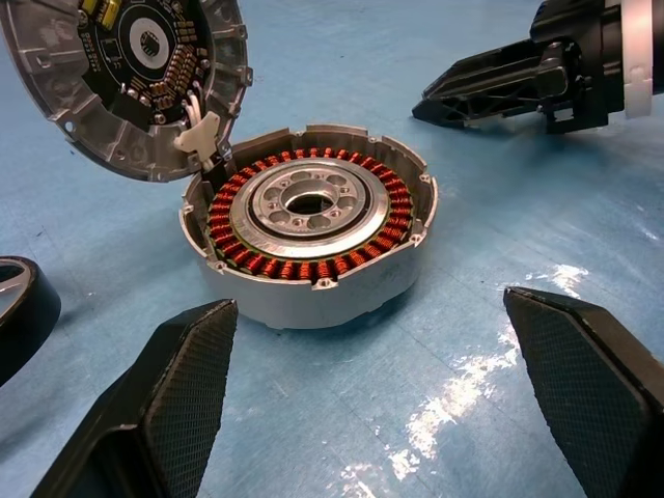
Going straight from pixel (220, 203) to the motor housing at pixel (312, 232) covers 4.2 cm.
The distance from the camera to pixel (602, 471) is 6.8 cm.
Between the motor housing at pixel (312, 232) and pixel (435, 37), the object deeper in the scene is pixel (435, 37).
